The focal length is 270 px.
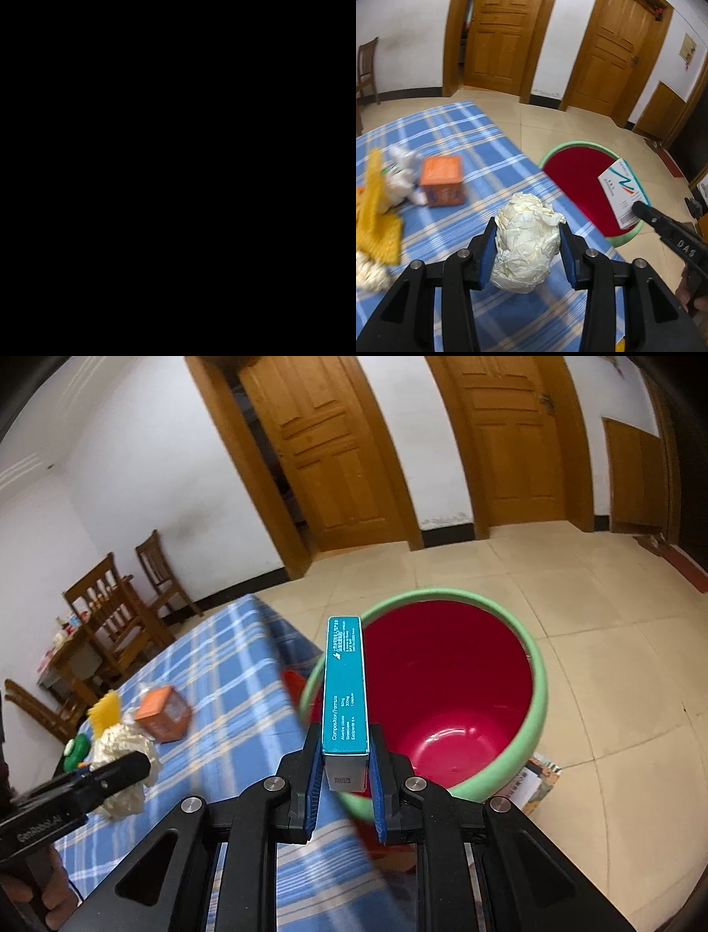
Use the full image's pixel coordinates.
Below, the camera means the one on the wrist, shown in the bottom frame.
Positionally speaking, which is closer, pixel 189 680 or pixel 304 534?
pixel 189 680

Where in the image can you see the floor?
(599, 605)

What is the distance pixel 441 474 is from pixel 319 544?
117.8 cm

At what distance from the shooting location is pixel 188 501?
1.587 m

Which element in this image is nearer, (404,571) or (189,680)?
(189,680)

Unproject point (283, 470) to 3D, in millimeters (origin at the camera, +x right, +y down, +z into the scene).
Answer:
(-550, -1390, 1831)

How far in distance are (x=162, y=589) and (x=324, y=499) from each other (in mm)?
1695

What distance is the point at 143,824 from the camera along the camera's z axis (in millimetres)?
164

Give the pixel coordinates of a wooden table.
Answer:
[64,662]

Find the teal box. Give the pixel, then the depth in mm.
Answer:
[344, 684], 124 mm

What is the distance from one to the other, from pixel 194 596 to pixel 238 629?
2.266 meters

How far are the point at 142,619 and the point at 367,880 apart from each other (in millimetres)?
1778

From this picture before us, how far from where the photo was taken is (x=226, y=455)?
1.359 metres

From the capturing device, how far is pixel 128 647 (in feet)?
3.893

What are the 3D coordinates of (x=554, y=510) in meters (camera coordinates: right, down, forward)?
(1.497, -1.028, 1.472)

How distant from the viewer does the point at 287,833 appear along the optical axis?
0.060 meters

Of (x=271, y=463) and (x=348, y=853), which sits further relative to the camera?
(x=271, y=463)

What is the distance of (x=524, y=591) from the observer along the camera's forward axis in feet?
3.522

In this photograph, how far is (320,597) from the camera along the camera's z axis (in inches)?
63.71

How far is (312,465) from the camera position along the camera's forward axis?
171.2 centimetres
